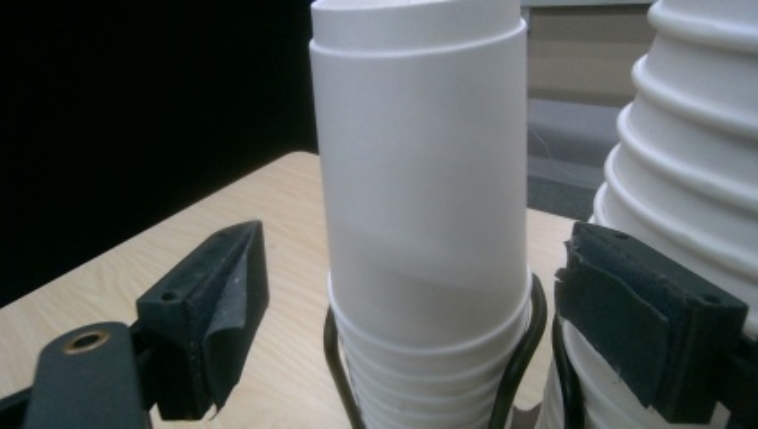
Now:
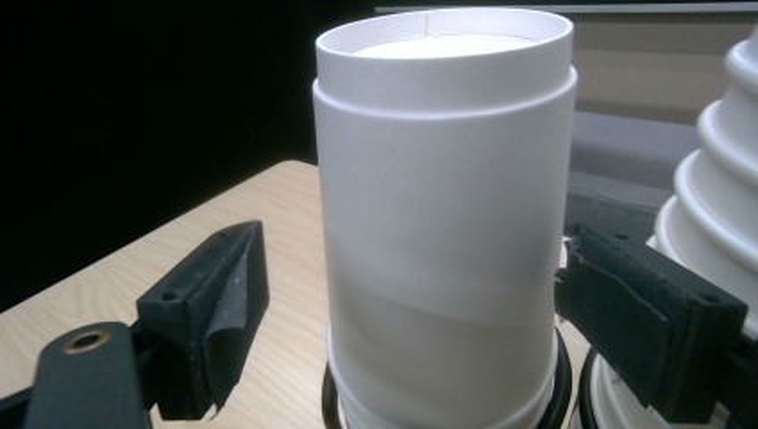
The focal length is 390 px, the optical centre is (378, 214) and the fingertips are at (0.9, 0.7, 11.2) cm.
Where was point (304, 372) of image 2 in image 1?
[311, 340]
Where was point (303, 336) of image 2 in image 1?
[310, 310]
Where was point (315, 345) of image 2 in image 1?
[322, 318]
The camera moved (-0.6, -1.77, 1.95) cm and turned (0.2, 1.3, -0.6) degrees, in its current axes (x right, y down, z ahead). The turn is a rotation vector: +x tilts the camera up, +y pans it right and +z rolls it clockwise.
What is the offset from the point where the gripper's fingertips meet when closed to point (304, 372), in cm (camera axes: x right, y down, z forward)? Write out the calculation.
Same point in image 1: (311, 340)
Lens distortion: small
Corrected for the turn = (311, 340) rotated by (-0.2, -1.3, 0.6) degrees = (300, 341)
Disparity in y = 341 − 372 = -31 px
Pixels from centre = 341 − 214 = 127 px
Depth = (focal length × move down − pixels from centre × move ahead) / disparity = (390 × (-1.77) − 127 × 1.95) / (-31) = (-690.3 − 247.65) / (-31) = -937.95 / (-31) = 30.3 cm
Right of the camera = (x − centre x) × depth / focal length = (304 − 378) × 30.3 / 390 = -5.7 cm
Down from the camera = (y − centre y) × depth / focal length = (372 − 214) × 30.3 / 390 = 12.3 cm
From the fingertips = (right, down, depth) − fingertips = (-5.7, 12.3, 30.3) − (0.9, 0.7, 11.2) = (-6.6, 11.6, 19.1) cm
Between the fingers? no
